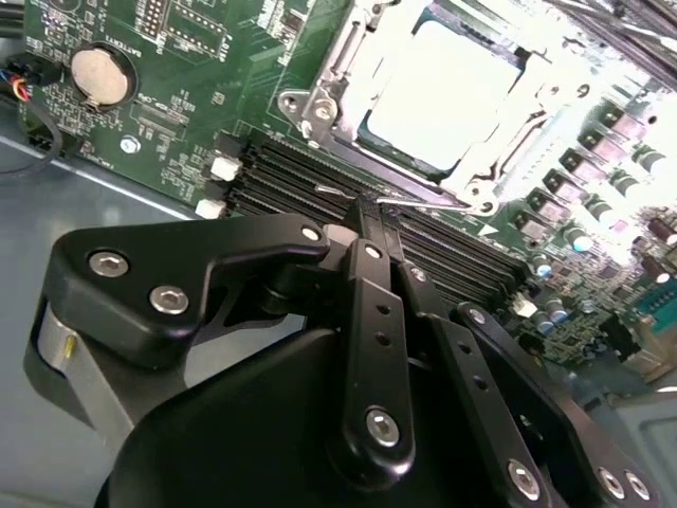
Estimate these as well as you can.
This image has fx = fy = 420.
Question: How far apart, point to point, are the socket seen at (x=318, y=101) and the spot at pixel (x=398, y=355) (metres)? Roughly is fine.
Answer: 0.11 m

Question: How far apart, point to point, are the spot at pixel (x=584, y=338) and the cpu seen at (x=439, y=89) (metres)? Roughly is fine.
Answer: 0.17 m

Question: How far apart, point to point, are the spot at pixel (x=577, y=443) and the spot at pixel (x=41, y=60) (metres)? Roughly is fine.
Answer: 0.20 m

